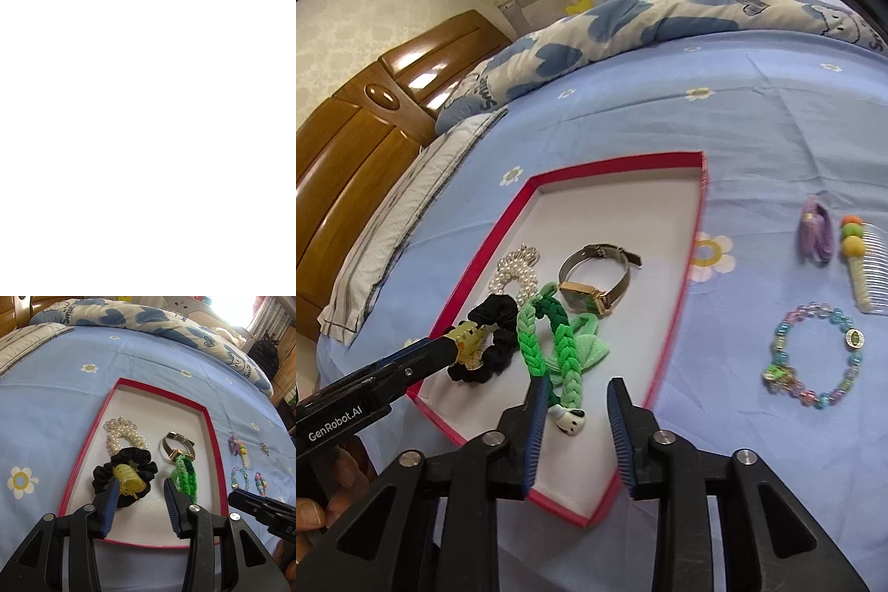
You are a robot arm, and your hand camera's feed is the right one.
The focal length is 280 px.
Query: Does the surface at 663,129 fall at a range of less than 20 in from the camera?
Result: yes
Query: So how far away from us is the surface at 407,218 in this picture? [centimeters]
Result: 52.0 cm
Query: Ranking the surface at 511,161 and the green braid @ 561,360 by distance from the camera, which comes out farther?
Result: the surface at 511,161
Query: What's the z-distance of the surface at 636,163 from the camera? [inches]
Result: 10.1 in
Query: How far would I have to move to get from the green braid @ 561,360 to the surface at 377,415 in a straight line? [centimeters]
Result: 11.0 cm
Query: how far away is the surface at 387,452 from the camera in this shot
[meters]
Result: 0.222 m
